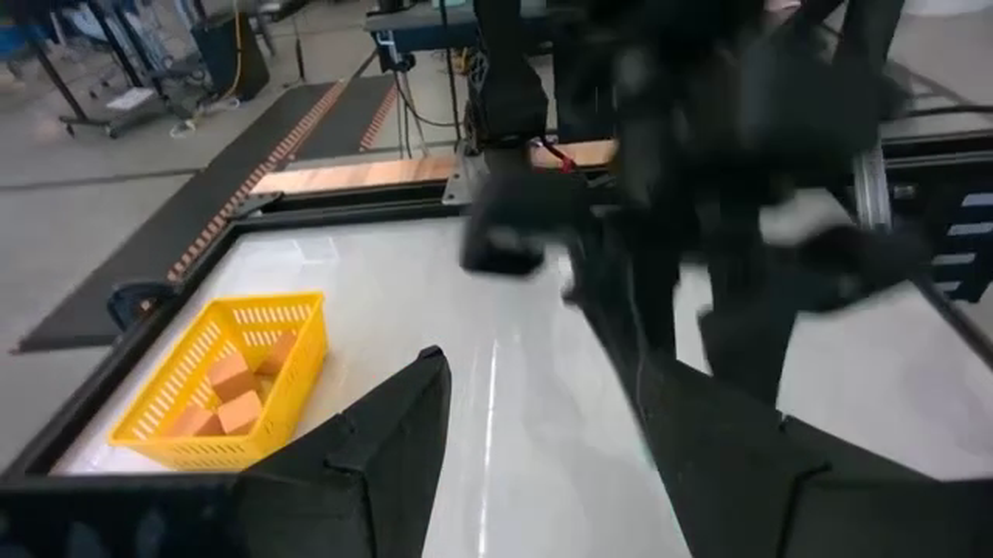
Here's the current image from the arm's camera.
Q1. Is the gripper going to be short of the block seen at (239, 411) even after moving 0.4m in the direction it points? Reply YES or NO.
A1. NO.

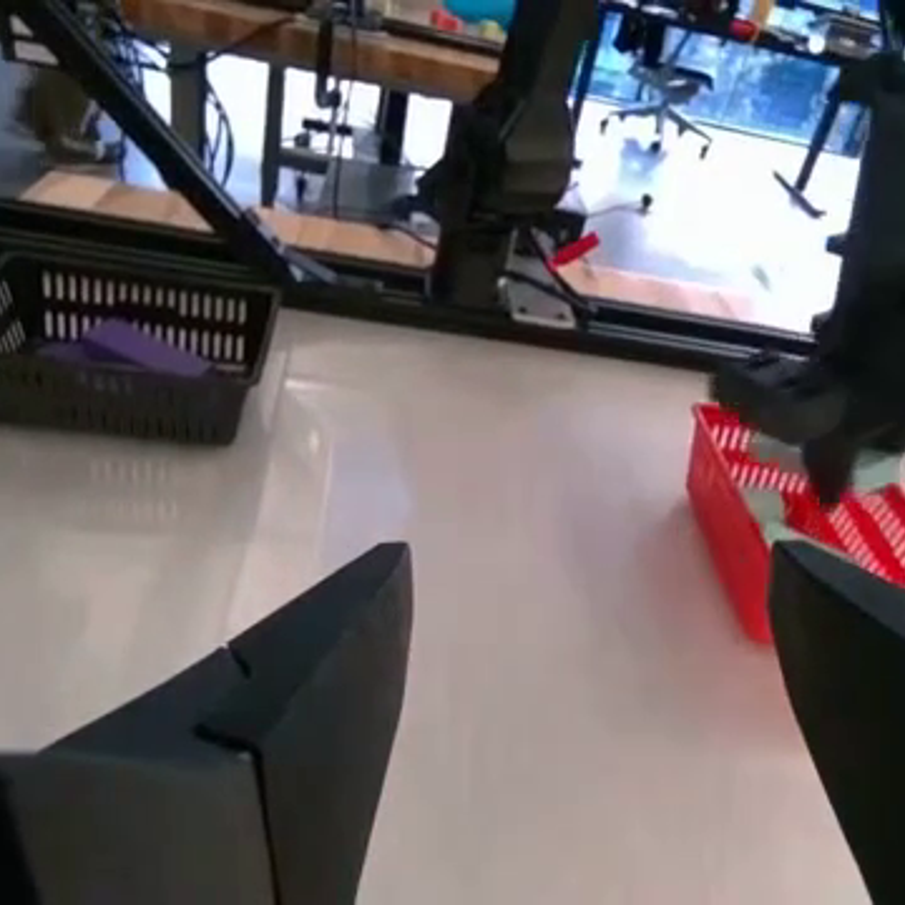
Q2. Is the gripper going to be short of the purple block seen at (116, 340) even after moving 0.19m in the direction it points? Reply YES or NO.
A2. YES.

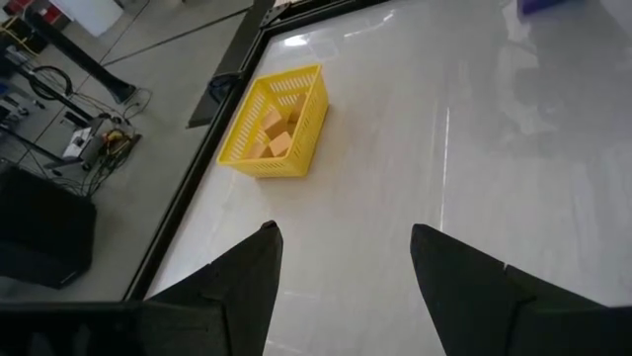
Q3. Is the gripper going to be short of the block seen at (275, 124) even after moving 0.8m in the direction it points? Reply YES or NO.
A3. NO.

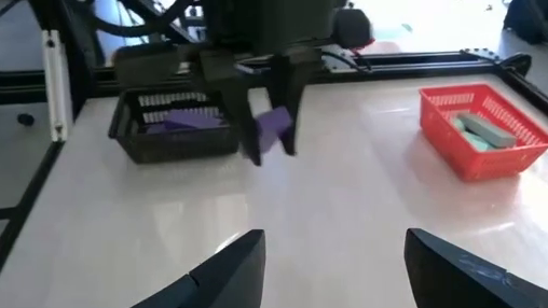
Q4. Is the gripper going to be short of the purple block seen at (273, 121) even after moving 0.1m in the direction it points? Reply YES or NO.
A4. YES.

